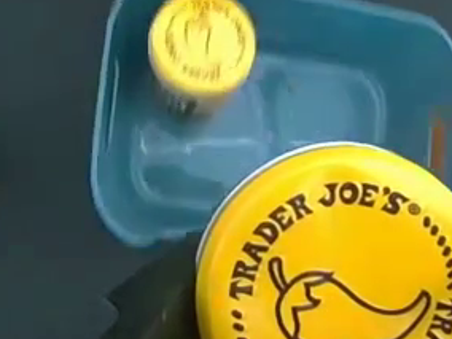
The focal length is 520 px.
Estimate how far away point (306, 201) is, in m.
0.080
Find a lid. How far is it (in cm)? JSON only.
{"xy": [201, 27], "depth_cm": 24.2}
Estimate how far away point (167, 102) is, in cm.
30.1
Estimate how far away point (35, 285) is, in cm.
31.8
